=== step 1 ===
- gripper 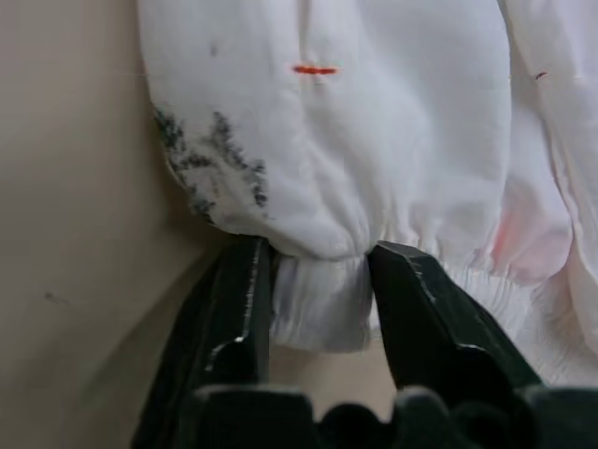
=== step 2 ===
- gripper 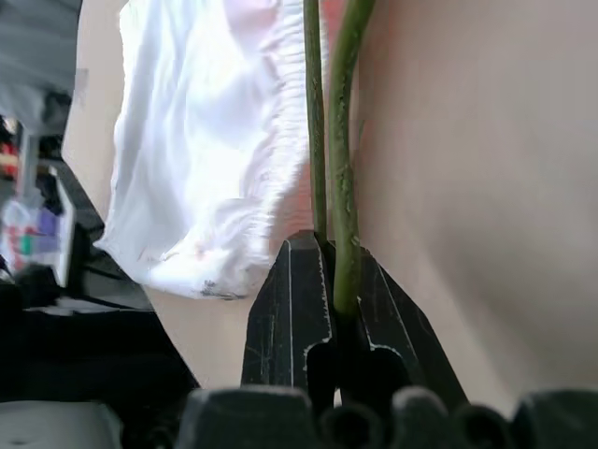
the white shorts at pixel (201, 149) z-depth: 0.244 m.
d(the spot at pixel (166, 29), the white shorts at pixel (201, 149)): 0.119 m.
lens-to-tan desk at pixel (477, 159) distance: 0.120 m.
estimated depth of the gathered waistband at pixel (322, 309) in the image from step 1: 0.088 m.
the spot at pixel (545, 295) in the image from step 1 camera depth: 0.157 m.
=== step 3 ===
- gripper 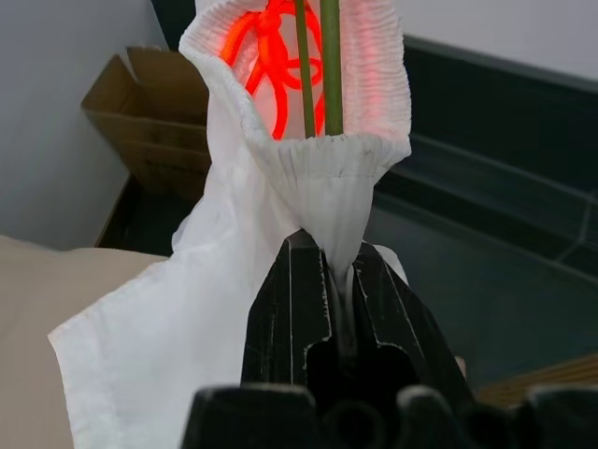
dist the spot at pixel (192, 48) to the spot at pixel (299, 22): 0.037 m.
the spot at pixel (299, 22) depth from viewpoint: 0.125 m.
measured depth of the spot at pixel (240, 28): 0.121 m.
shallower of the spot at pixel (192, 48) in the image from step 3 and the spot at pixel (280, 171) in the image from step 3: The spot at pixel (280, 171) in the image from step 3.
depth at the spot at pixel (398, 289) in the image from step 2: 0.067 m.
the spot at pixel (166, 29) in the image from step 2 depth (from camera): 0.288 m.
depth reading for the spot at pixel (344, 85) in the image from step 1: 0.078 m.
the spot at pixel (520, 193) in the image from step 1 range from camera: 0.127 m.
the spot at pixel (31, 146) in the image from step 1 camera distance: 0.069 m.
